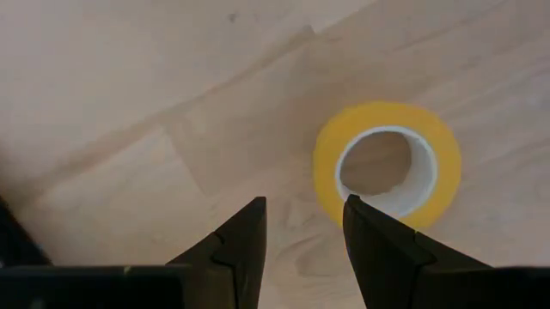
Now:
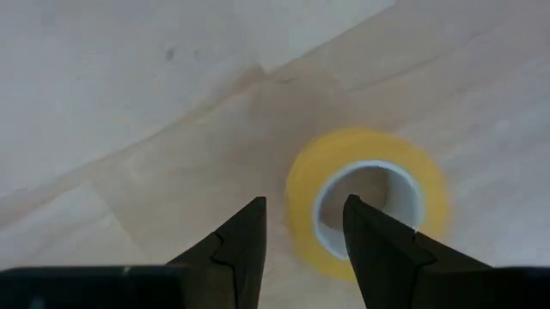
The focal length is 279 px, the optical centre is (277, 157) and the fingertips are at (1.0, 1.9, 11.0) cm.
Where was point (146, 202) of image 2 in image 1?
[208, 149]
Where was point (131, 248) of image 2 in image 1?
[194, 190]
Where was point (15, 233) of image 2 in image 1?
[105, 170]
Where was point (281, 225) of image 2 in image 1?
[309, 177]
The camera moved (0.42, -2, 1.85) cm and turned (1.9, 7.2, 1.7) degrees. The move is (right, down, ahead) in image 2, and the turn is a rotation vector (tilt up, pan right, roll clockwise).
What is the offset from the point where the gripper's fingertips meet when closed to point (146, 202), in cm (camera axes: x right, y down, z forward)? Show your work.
Match in image 1: (208, 149)
Lens distortion: small
Corrected for the turn = (208, 149) rotated by (-1.9, -7.2, -1.7) degrees = (169, 161)
Parallax in y = 161 - 202 = -41 px
Pixels from centre = 161 - 157 = 4 px
Depth = (focal length * move down - pixels from centre * move ahead) / parallax = (279 * (-2) - 4 * 1.85) / (-41) = (-558 - 7.4) / (-41) = -565.4 / (-41) = 13.8 cm
Right of the camera = (x - centre x) * depth / focal length = (146 - 277) * 13.8 / 279 = -6.5 cm
Down from the camera = (y - centre y) * depth / focal length = (202 - 157) * 13.8 / 279 = 2.2 cm
Offset = (right, down, depth) - fingertips = (-6.5, 2.2, 13.8) - (1.0, 1.9, 11.0) = (-7.5, 0.3, 2.8) cm
Between the fingers? no
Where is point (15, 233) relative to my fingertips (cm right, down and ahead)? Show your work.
Match in image 1: (105, 170)
Lens distortion: small
Corrected for the turn = (105, 170) rotated by (-1.9, -7.2, -1.7) degrees = (52, 187)
Parallax in y = 187 - 233 = -46 px
Pixels from centre = 187 - 157 = 30 px
Depth = (focal length * move down - pixels from centre * move ahead) / parallax = (279 * (-2) - 30 * 1.85) / (-46) = (-558 - 55.5) / (-46) = -613.5 / (-46) = 13.3 cm
Right of the camera = (x - centre x) * depth / focal length = (15 - 277) * 13.3 / 279 = -12.5 cm
Down from the camera = (y - centre y) * depth / focal length = (233 - 157) * 13.3 / 279 = 3.6 cm
Offset = (right, down, depth) - fingertips = (-12.5, 3.6, 13.3) - (1.0, 1.9, 11.0) = (-13.5, 1.7, 2.3) cm
Between the fingers? no
